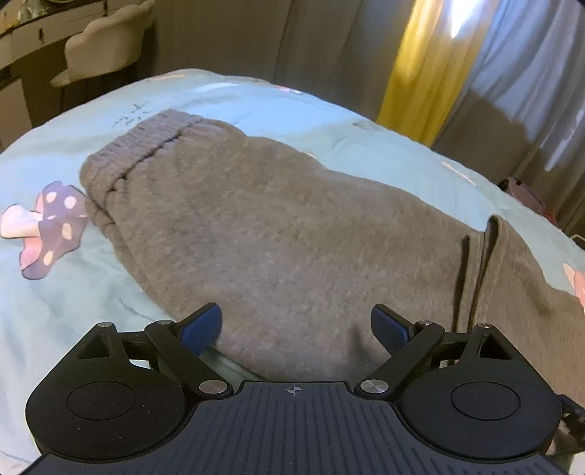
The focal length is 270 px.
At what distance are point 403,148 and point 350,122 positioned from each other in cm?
8.7

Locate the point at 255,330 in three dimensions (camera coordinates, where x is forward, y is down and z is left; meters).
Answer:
(0.156, 0.052, 0.022)

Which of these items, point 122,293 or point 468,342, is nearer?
point 468,342

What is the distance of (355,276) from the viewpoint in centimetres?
21.0

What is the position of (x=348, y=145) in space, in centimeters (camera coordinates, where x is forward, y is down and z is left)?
(31.2, -11.8, -6.8)

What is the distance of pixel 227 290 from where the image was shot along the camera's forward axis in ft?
0.55

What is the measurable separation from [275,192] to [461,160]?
1.15 m

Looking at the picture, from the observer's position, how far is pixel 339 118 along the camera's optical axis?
1.215ft

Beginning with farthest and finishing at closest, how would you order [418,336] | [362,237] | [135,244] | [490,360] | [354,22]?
[354,22], [362,237], [135,244], [418,336], [490,360]

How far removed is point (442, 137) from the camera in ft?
3.32

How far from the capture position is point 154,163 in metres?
0.19

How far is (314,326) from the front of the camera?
179 millimetres

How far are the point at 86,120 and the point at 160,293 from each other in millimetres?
343

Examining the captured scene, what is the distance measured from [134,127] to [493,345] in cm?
30.3

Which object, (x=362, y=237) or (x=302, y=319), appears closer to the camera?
(x=302, y=319)

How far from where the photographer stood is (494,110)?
0.82 meters

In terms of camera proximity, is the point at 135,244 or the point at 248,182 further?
the point at 248,182

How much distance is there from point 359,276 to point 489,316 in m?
0.13

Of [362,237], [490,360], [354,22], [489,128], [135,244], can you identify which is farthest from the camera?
[489,128]

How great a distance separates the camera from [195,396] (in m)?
0.06

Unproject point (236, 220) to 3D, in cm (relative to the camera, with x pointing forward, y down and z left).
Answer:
(21.3, -1.8, 4.4)

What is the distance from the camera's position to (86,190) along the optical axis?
0.578 feet

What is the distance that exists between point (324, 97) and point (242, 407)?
1129 millimetres
